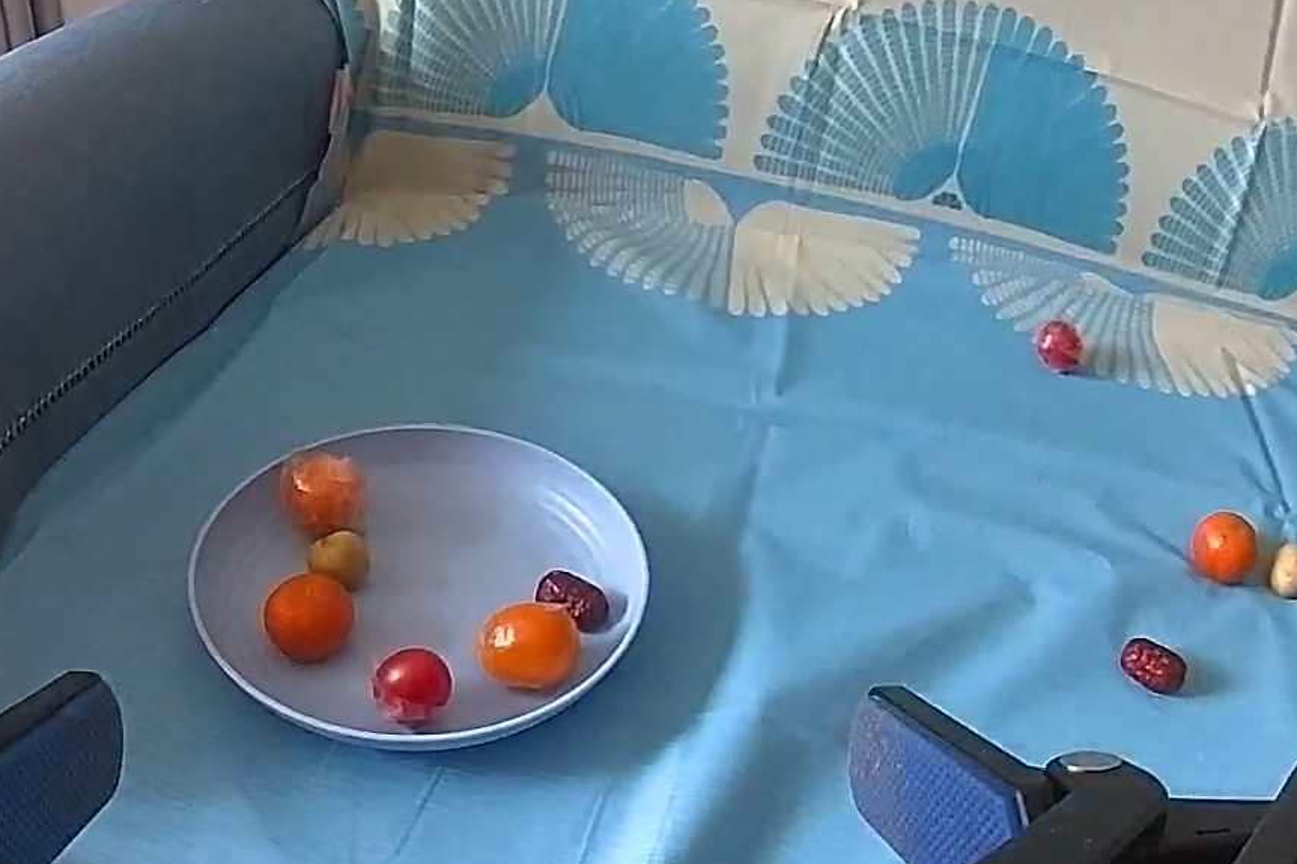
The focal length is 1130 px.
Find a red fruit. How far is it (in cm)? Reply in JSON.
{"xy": [1144, 663], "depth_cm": 43.6}
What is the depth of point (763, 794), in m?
0.41
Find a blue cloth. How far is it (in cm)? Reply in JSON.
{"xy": [859, 498], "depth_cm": 55.3}
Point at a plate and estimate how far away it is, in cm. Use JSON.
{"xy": [467, 512], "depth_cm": 53.6}
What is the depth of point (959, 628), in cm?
47.8
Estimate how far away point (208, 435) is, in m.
0.58
